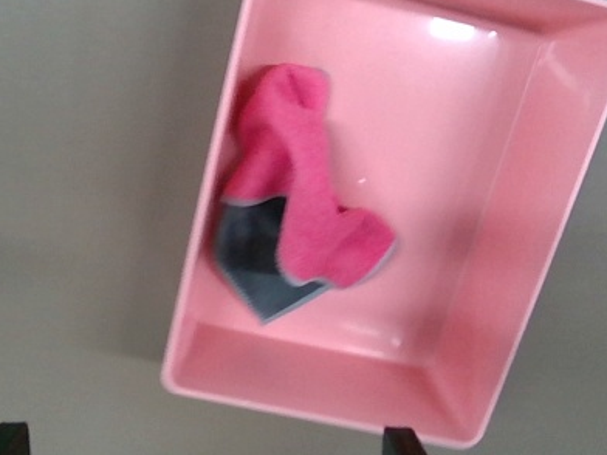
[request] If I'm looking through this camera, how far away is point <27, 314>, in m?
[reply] Close to 0.500 metres.
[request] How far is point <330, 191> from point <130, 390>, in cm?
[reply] roughly 25.9 centimetres
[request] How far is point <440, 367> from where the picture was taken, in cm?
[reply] Depth: 53.0 centimetres.
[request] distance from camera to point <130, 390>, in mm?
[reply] It's roughly 530 millimetres from the lens.
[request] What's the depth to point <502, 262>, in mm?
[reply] The depth is 477 millimetres.
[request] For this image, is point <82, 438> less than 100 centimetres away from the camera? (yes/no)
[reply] Yes.
